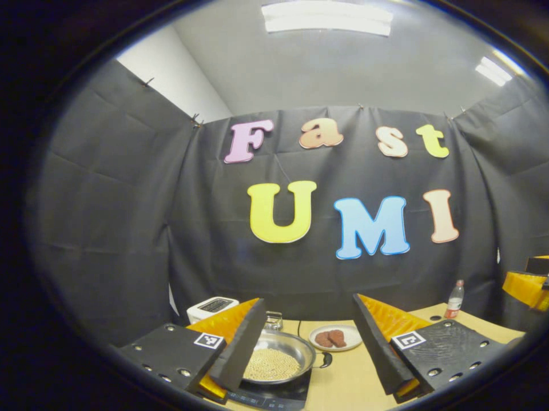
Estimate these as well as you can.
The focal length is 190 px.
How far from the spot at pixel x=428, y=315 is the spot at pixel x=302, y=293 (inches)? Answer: Approx. 25 in.
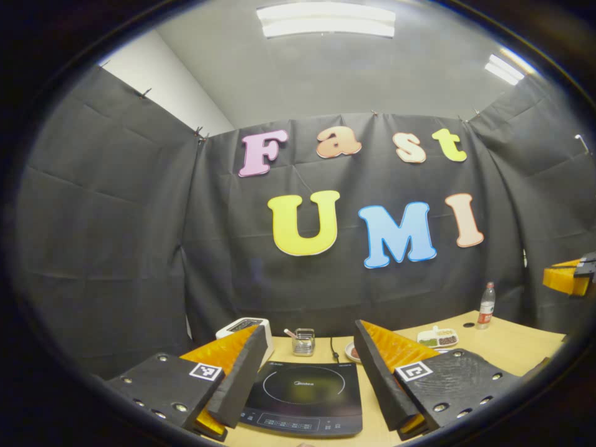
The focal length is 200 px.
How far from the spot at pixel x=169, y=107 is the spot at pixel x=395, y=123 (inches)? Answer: Approx. 74 in.
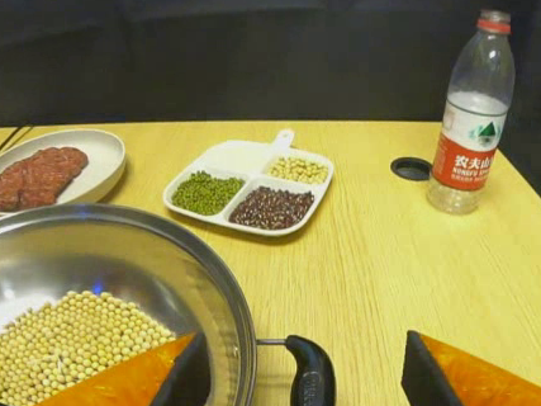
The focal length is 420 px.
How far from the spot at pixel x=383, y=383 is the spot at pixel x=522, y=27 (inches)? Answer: Approx. 24 in.
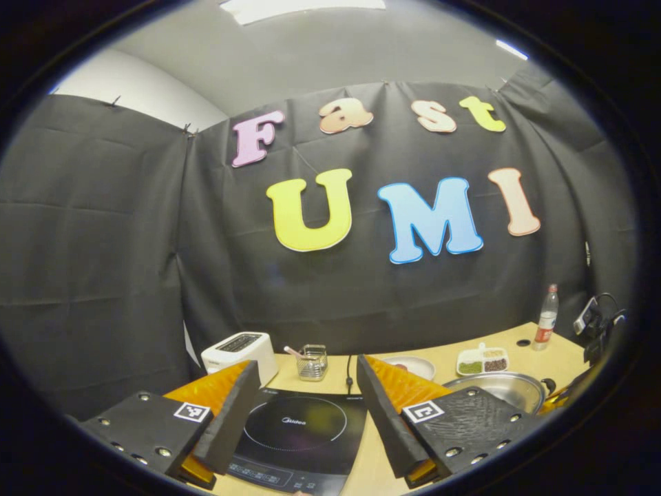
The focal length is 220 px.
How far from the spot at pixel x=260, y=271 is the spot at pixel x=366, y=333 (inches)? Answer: Approx. 19 in.
